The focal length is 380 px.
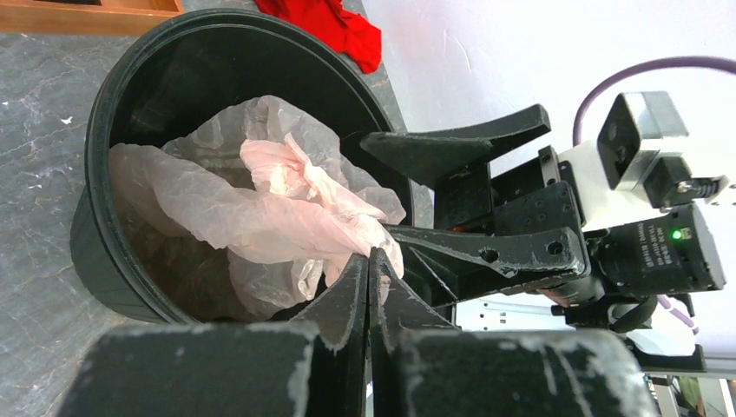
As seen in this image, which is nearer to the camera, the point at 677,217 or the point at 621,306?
the point at 677,217

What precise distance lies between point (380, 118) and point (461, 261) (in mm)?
167

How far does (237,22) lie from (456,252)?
20.7 cm

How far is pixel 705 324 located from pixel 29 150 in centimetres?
97.3

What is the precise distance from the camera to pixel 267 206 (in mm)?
180

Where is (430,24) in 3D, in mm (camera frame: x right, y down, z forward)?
(117, -387, 781)

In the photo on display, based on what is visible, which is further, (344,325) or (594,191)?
(594,191)

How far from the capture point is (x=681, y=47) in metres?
0.557

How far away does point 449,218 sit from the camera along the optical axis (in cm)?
27.3

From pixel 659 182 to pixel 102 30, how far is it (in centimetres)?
54.3

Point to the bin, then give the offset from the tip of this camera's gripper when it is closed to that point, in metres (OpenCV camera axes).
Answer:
[95,122], offset (-0.131, -0.060, 0.028)

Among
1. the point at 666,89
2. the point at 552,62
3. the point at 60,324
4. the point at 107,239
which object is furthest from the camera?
the point at 552,62

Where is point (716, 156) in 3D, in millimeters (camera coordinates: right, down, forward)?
(160, -25, 173)

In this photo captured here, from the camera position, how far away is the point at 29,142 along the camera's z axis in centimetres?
36.3

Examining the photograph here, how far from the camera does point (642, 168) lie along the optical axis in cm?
18.8

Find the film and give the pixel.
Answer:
(287, 195)

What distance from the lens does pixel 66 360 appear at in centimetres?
34.8

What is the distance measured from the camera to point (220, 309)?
15.24 inches

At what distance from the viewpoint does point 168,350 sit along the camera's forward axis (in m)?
0.032
